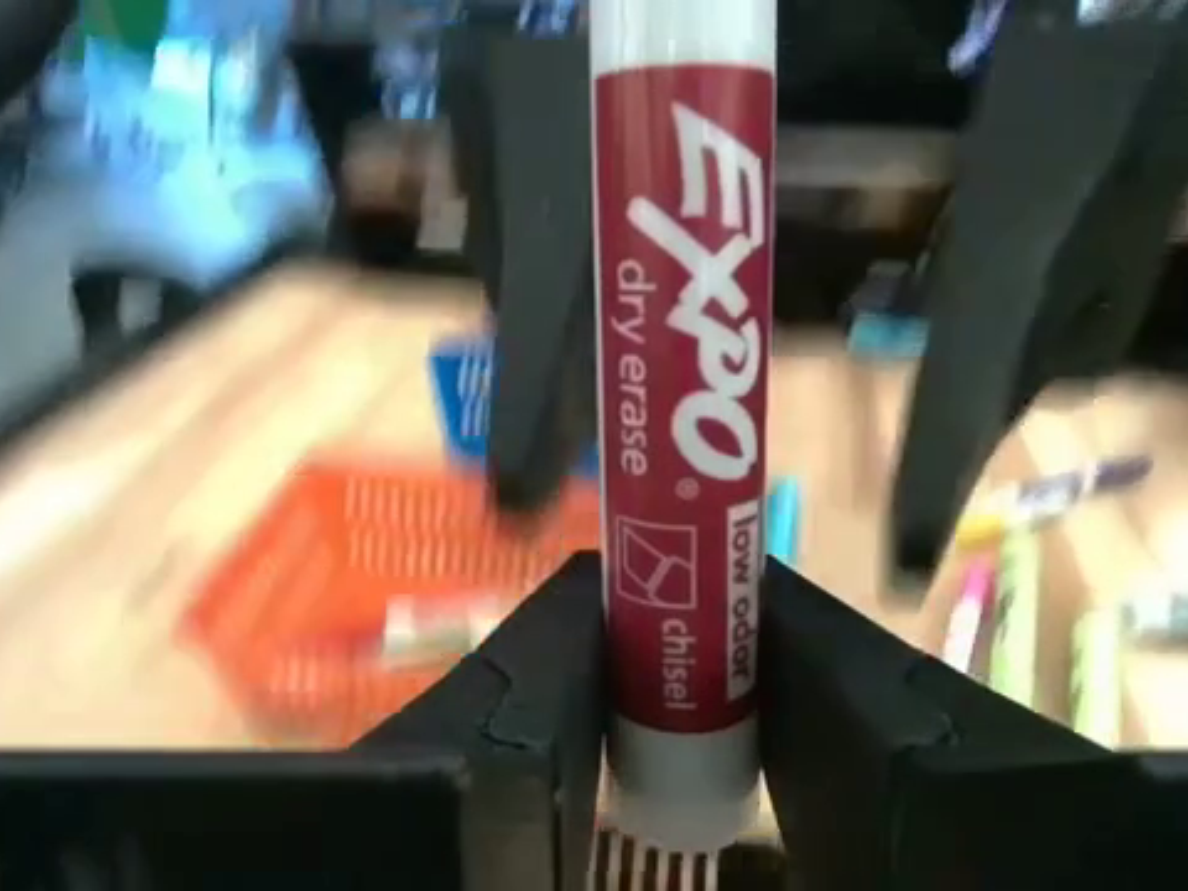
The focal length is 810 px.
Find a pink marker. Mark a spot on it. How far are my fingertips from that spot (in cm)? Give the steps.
Where the fingertips would meet: at (678, 594), depth: about 11.0 cm
Pink marker: at (684, 50), depth: about 6.9 cm
Forward = object depth - fingertip depth = 6.9 - 11.0 = -4.1 cm
Right of the fingertips: about -0.3 cm
Down from the fingertips: about -5.4 cm
Total distance = sqrt(forward^2 + right^2 + down^2) = sqrt((-4.1)^2 + (-0.3)^2 + (-5.4)^2) = 6.8 cm
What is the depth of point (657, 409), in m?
0.077
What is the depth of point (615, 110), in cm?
7.3
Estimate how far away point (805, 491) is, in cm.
44.5
